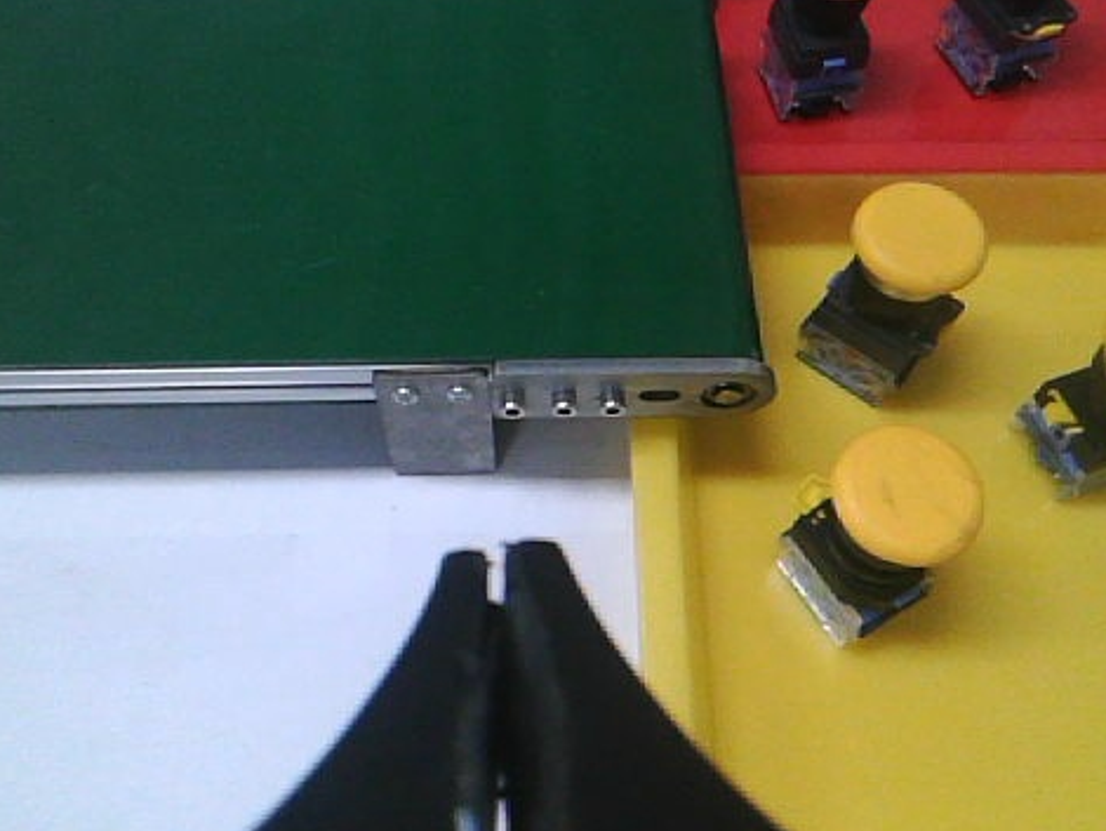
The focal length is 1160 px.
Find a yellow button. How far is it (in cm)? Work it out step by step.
Position in the image: (907, 490)
Edge pixels: (858, 543), (953, 448)
Span in pixels = sqrt((953 - 858)^2 + (543 - 448)^2) = 134 px
Physical span: about 3.7 cm
Distance = focal length * physical span / span in pixels = 1160 * 3.7 / 134 = 32.0 cm
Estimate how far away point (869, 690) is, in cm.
34.6
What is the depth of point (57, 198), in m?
0.36
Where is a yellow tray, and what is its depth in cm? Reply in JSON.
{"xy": [1036, 742], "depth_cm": 33.7}
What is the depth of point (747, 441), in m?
0.39
